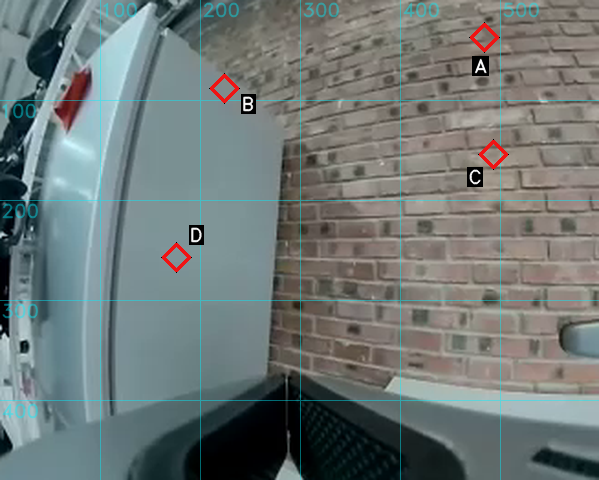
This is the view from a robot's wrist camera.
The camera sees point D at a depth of 51.2 cm.
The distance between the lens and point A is 63.5 cm.
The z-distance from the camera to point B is 61.5 cm.
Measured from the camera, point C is 62.0 cm away.
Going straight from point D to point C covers 78.6 cm.
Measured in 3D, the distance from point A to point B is 77.0 cm.
